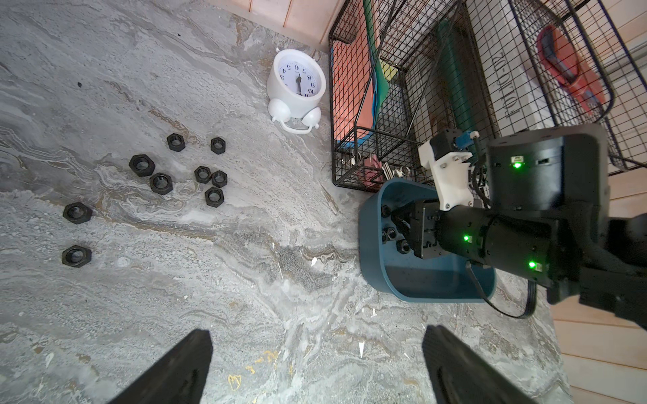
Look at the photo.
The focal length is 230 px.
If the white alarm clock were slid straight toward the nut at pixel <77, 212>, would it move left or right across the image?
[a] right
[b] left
b
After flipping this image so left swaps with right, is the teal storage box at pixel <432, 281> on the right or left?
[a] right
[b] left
b
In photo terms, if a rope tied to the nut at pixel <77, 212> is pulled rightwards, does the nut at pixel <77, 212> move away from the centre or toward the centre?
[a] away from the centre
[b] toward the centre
b
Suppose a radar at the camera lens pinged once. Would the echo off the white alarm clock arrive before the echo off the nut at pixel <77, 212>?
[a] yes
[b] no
b
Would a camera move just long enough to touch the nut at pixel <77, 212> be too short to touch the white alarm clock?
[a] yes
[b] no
a
